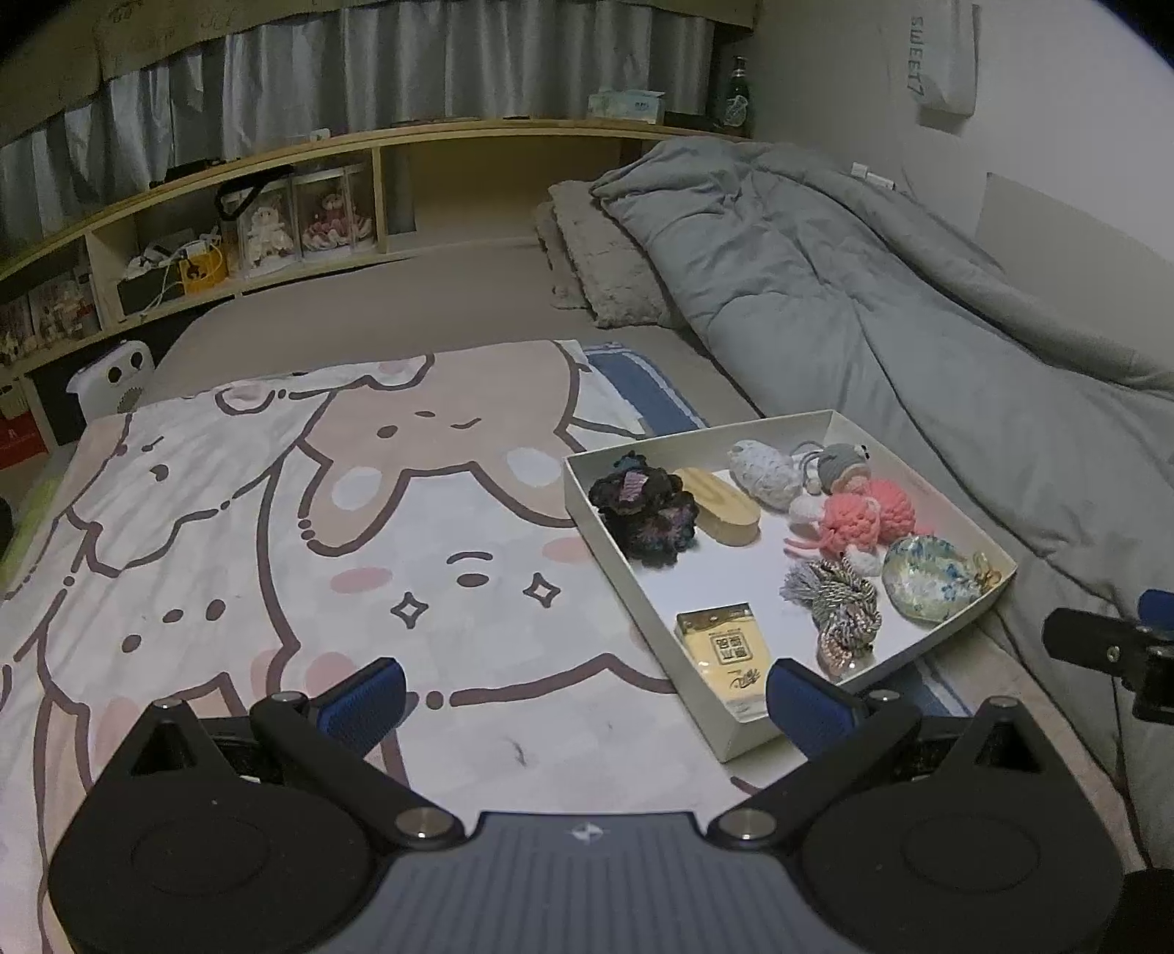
**nearer the camera? the shallow white cardboard box or the grey duvet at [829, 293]**
The shallow white cardboard box.

**Length of the wooden oval block?**
Approx. 0.081 metres.

**depth of the wooden oval block**
Approx. 0.437 metres.

